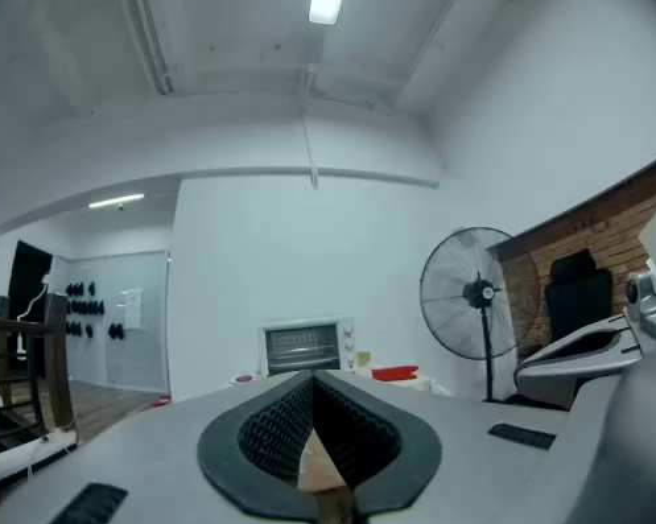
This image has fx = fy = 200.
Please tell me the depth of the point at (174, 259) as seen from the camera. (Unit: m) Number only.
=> 1.08
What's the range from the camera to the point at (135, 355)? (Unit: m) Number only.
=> 2.01
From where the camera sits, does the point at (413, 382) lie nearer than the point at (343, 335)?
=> yes
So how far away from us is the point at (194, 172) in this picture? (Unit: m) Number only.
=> 1.23
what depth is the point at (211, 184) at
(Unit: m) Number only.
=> 1.28
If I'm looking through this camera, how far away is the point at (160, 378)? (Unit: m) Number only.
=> 2.06
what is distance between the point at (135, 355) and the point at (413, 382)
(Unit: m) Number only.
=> 3.59
